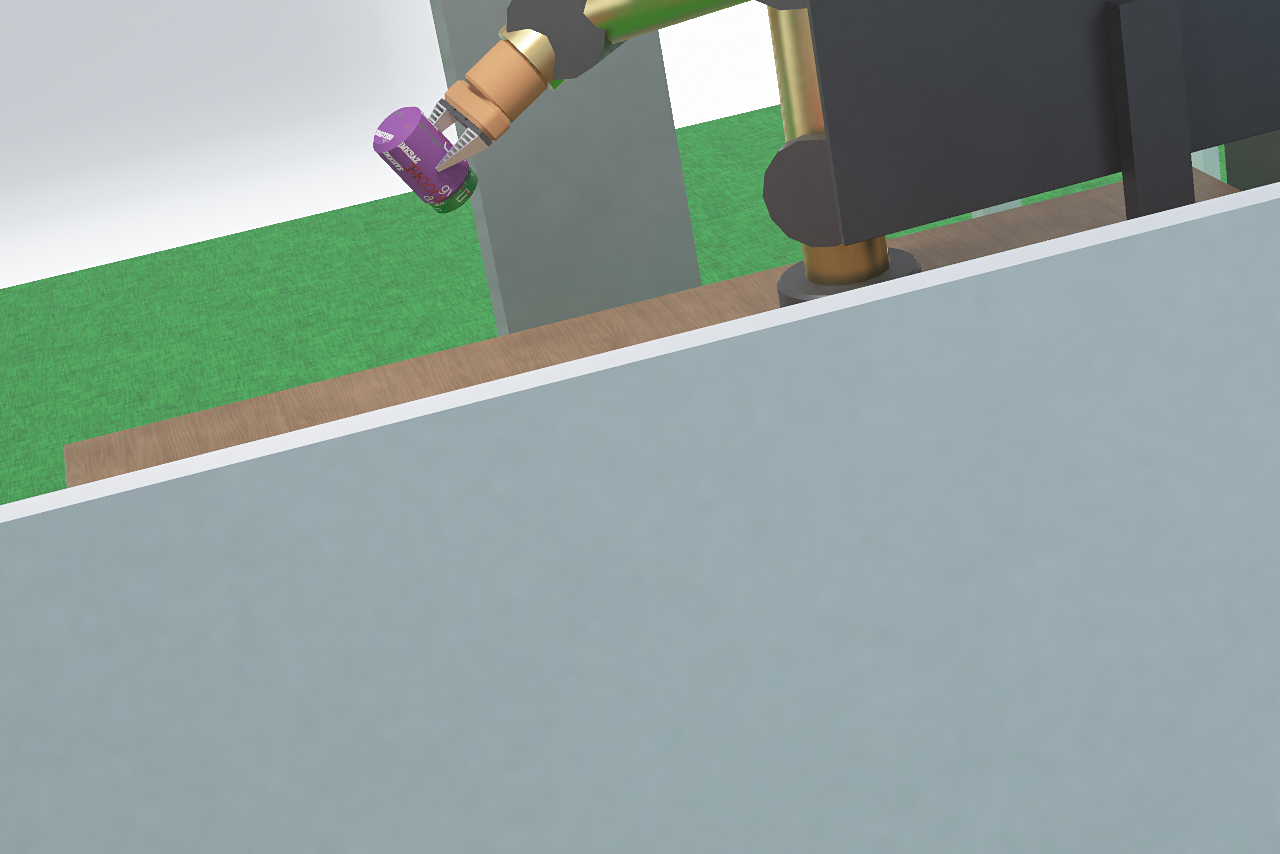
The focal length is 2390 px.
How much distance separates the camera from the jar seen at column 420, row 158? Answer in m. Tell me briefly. Around 2.33 meters.
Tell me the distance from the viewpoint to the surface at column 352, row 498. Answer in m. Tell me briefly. Somewhere near 1.01 meters.
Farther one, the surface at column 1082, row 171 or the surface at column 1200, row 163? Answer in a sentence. The surface at column 1200, row 163 is further.
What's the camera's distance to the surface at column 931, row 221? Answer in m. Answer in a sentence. I'd say 2.06 meters.
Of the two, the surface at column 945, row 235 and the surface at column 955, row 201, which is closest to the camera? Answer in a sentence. The surface at column 955, row 201 is the nearer one.
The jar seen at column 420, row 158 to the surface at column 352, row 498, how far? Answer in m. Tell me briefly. roughly 1.35 meters
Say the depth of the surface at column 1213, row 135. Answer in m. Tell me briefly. Roughly 2.12 meters.
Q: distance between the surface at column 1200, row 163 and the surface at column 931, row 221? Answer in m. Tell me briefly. Straight line: 2.61 meters.
